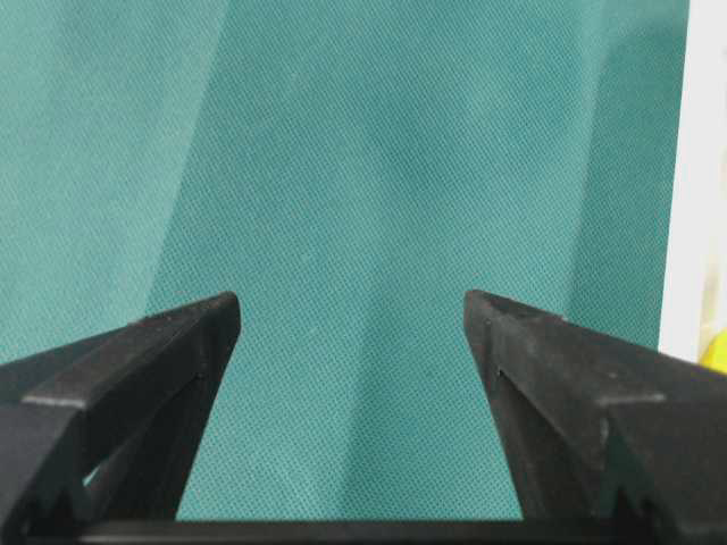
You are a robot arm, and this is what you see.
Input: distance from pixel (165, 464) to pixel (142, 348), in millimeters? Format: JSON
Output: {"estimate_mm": 23}
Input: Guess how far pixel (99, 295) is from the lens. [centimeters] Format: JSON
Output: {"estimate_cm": 22.1}
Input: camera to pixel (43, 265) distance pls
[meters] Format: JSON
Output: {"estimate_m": 0.220}
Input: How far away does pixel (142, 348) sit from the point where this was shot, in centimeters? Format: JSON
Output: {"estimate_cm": 11.2}
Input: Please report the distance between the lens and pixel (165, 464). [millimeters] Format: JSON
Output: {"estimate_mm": 122}
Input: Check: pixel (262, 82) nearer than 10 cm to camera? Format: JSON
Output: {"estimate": false}
